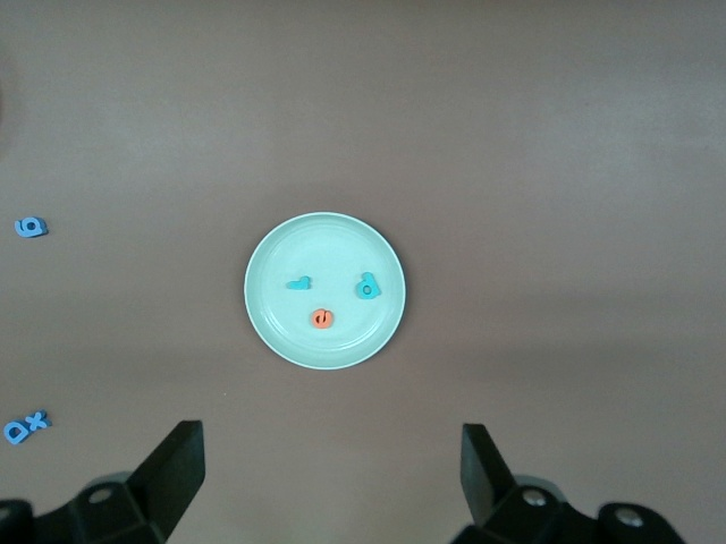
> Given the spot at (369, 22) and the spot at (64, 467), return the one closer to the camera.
spot at (369, 22)
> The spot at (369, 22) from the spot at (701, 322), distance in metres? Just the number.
0.561
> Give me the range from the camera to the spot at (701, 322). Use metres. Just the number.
0.561
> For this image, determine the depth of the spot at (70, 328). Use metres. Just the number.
0.584
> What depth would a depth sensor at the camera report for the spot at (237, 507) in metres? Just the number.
0.622
